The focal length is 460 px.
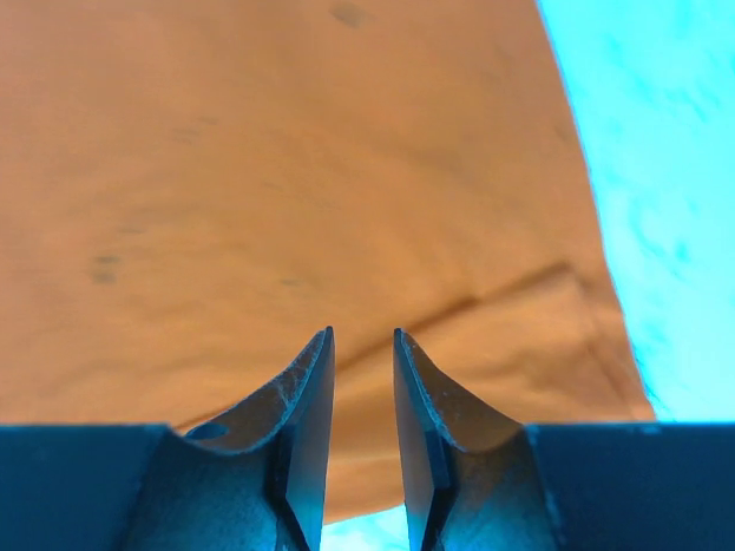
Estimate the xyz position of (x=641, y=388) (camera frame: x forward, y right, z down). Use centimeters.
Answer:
(24.0, 14.4, 6.0)

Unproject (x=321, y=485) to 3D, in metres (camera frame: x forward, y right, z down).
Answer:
(0.108, -0.011, 0.050)

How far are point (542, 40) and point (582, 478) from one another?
0.204 meters

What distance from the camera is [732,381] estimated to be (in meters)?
0.238

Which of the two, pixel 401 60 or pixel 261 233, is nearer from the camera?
pixel 401 60

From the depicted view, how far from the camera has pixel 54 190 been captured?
21.6cm

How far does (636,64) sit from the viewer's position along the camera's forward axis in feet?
0.634

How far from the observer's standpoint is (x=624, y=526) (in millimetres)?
29

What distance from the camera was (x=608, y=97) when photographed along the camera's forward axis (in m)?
0.198

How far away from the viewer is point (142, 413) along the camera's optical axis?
25.2 cm

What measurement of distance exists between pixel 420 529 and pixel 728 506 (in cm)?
5.8

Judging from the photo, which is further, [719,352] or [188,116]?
[719,352]

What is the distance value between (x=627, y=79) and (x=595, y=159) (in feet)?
0.114

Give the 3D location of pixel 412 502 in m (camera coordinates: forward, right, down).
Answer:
(0.093, 0.009, 0.046)

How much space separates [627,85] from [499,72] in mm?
55

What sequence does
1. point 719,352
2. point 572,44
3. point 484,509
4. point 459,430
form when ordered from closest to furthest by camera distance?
point 484,509
point 459,430
point 572,44
point 719,352

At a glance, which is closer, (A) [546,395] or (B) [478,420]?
(B) [478,420]

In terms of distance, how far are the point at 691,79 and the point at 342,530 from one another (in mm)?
292

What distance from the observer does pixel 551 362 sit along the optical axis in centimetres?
23.7

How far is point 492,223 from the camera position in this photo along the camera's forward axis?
0.707ft

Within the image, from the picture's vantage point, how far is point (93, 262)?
0.741 feet

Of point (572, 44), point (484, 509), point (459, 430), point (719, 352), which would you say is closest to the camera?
point (484, 509)

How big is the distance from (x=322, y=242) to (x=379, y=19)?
0.325 feet
